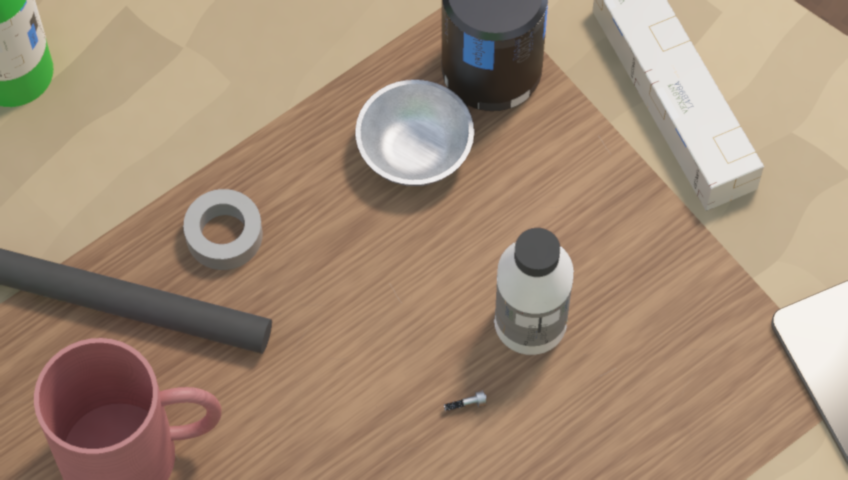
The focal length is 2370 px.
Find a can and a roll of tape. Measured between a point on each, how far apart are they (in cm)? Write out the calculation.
Can: at (493, 50), depth ≈ 163.3 cm
Roll of tape: at (216, 208), depth ≈ 167.2 cm
Difference in the image plane ≈ 22.3 cm
Depth difference = 167.2 - 163.3 = 3.9 cm
Total distance = sqrt(difference in the image plane^2 + depth difference^2) = sqrt(22.3^2 + 3.9^2) = 22.6 cm
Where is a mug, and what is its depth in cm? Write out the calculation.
Location: (109, 410)
Edge pixels: (35, 409), (221, 409)
Apparent span = 221 - 35 = 186 px
Real span ≈ 12.2 cm
Distance = focal length * real span / apparent span = 2370 * 12.2 / 186 = 155.5 cm
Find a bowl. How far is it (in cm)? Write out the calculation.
Location: (414, 132)
Edge pixels: (375, 171), (453, 93)
Apparent span = sqrt((453 - 375)^2 + (171 - 93)^2) = 110 px
Real span ≈ 8.0 cm
Distance = focal length * real span / apparent span = 2370 * 8.0 / 110 = 172.4 cm
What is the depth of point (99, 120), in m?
1.716
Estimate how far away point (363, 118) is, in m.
1.685
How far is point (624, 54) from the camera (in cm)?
171.9
